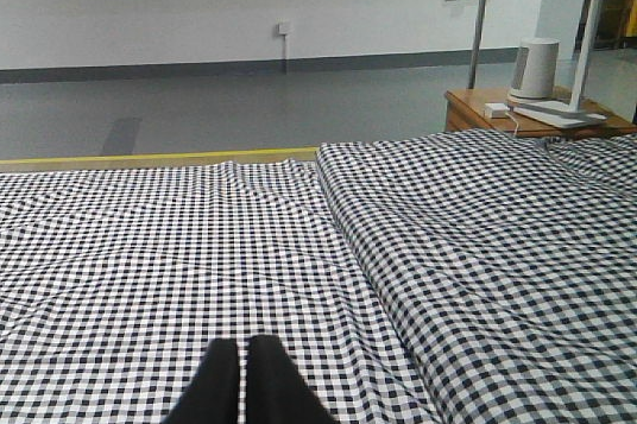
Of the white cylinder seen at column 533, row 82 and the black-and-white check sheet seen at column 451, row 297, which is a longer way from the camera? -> The white cylinder
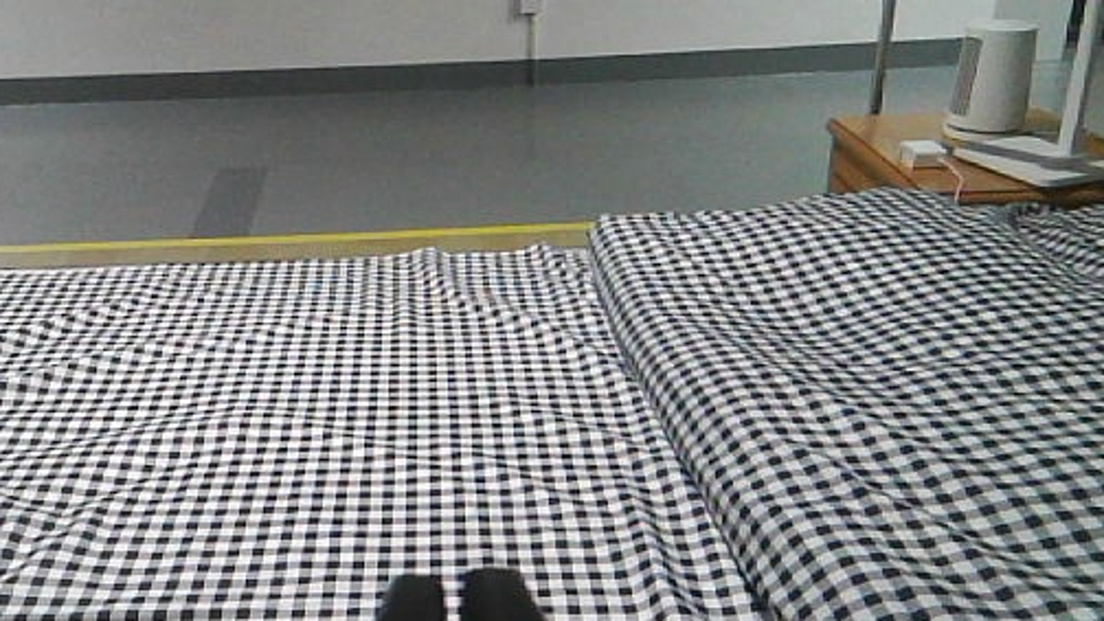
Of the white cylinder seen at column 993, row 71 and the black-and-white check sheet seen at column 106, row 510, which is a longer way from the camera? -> The white cylinder
